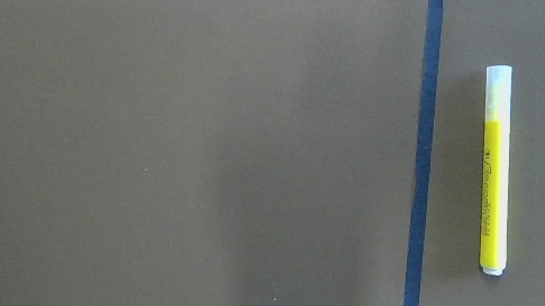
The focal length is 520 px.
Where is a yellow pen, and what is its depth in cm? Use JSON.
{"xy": [499, 75], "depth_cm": 33.1}
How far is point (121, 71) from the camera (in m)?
0.383
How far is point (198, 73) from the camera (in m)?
0.374
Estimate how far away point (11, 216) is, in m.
0.395
